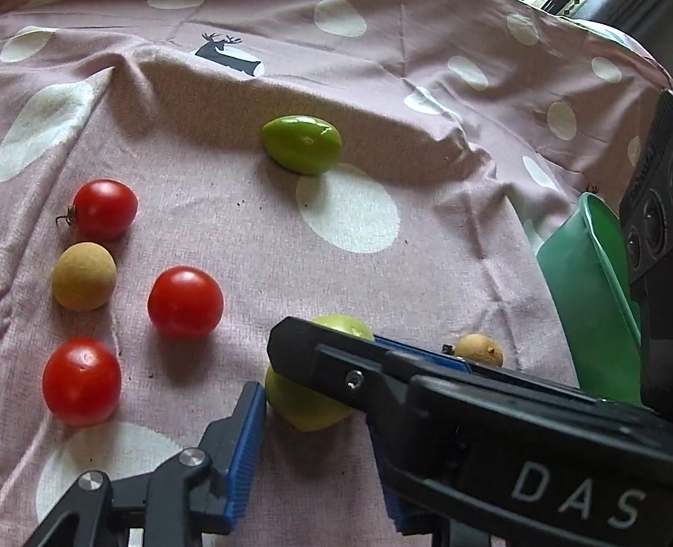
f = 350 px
how far away is pixel (65,124) from the camera in this shot
Answer: 11.7cm.
For my depth test, please say which of pixel (486,227) and pixel (219,147) is the farther object.
Answer: Pixel (486,227).
In the actual world, pixel (65,124) is how far from pixel (409,240)?
Answer: 20.3cm.
Which object has the greater depth, pixel (202,158) or pixel (371,499)?
Answer: Pixel (202,158).
